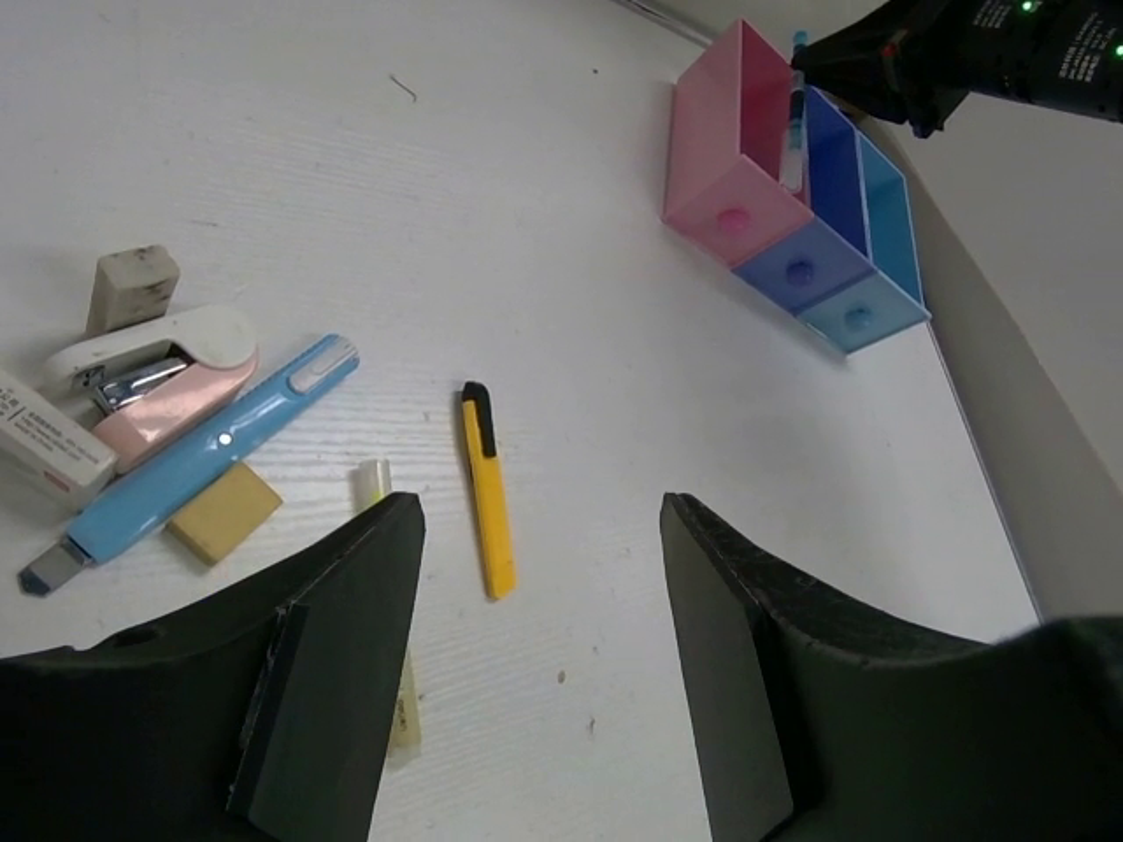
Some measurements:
In real life, the light blue pen-like cutter is about 0.142 meters long.
Between the light blue pen-like cutter and the white box, the nearer to the camera turns out to be the white box.
The light blue pen-like cutter is approximately 0.019 meters in width.
The yellow pen appears at a camera distance of 0.317 meters.
